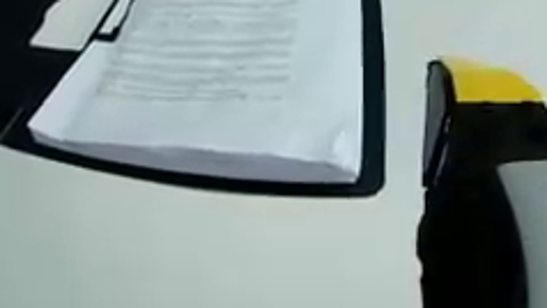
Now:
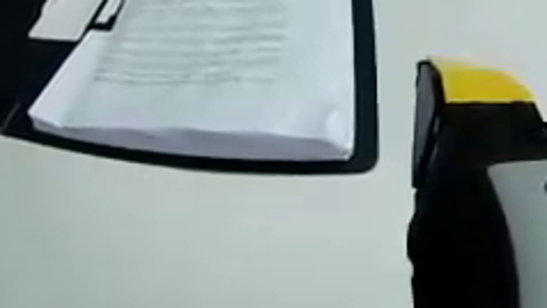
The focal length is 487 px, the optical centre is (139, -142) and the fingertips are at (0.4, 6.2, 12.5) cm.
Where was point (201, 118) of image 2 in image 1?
[206, 136]
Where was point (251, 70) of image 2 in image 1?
[258, 87]
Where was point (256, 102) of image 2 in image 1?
[263, 120]
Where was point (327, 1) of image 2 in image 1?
[336, 17]
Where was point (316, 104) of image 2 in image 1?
[323, 125]
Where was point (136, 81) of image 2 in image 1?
[140, 95]
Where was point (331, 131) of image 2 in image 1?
[338, 153]
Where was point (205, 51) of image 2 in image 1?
[211, 67]
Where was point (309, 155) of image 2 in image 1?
[316, 177]
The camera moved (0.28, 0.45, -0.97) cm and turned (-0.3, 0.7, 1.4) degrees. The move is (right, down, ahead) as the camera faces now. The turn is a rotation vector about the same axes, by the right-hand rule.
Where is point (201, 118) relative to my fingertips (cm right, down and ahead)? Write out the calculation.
In image 1: (206, 136)
Lens distortion: too large to triangulate
Depth ≈ 26.8 cm
Right of the camera ≈ 3.8 cm
Down from the camera ≈ 16.1 cm
From the fingertips = (right, down, depth) − fingertips = (3.8, 16.1, 26.8) − (0.4, 6.2, 12.5) = (3.4, 9.9, 14.3) cm
If I closed now, would that point be between the fingertips? no
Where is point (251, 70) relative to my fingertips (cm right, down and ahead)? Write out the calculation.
In image 1: (258, 87)
Lens distortion: too large to triangulate
Depth ≈ 29.7 cm
Right of the camera ≈ 7.4 cm
Down from the camera ≈ 14.2 cm
From the fingertips = (right, down, depth) − fingertips = (7.4, 14.2, 29.7) − (0.4, 6.2, 12.5) = (7.0, 8.0, 17.2) cm
If I closed now, would that point be between the fingertips? no
